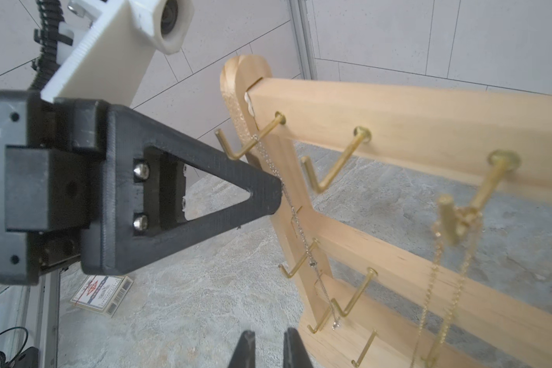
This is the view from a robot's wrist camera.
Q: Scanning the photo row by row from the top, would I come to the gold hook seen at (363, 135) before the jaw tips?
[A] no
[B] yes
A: B
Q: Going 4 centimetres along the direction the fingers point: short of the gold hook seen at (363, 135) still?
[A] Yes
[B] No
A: B
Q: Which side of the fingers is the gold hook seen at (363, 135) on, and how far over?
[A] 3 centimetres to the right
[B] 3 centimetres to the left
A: A
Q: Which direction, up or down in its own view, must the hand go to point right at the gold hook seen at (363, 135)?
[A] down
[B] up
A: B
